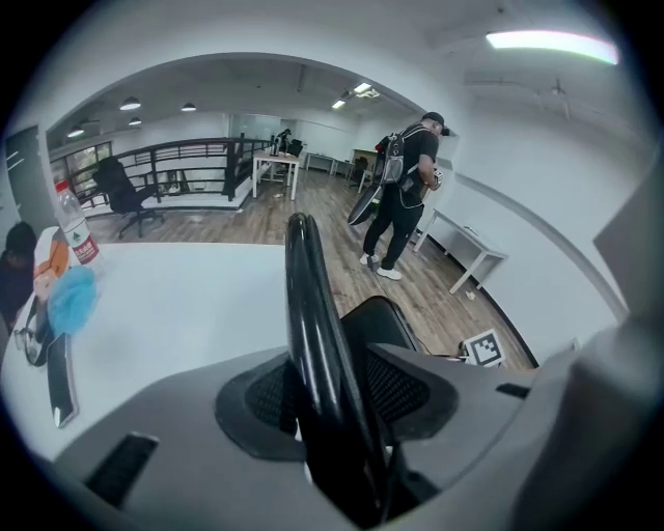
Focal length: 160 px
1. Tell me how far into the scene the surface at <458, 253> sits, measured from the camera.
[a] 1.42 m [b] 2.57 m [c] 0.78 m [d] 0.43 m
[b]
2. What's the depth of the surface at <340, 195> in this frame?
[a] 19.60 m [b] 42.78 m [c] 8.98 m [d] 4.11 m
[d]
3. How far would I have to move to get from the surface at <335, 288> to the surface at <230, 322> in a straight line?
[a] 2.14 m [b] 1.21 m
[b]
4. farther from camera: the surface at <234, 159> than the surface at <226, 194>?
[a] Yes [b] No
[b]
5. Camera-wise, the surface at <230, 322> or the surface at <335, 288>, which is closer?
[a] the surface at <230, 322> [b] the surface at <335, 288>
[a]
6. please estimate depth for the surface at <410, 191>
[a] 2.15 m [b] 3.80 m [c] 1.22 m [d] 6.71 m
[c]
